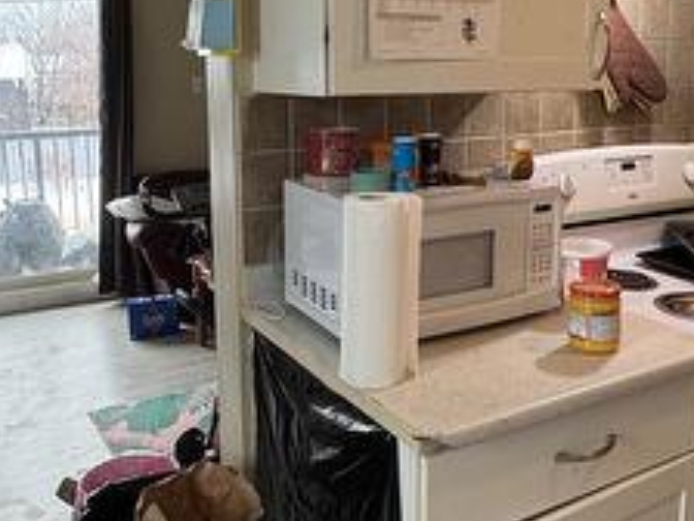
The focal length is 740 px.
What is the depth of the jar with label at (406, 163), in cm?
130.4
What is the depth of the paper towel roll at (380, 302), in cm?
110.7
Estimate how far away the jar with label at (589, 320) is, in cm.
124.8
